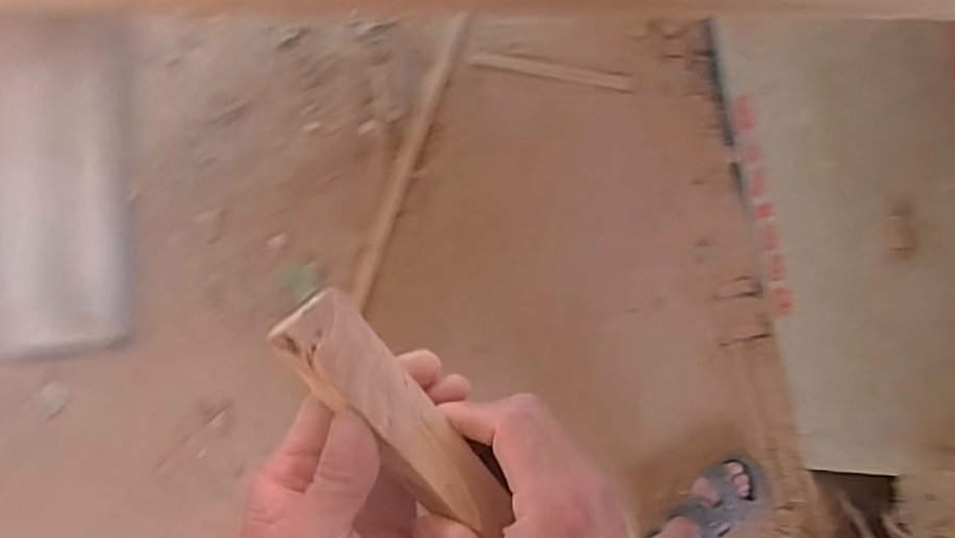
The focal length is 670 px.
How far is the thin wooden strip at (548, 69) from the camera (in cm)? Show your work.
Edges: (469, 56), (632, 84)
Actual span ~ 33.9 cm
Span in the image = sqrt((632 - 469)**2 + (84 - 56)**2) = 165 px
Distance from the camera = focal length * actual span / span in the image = 670 * 33.9 / 165 = 137.7 cm
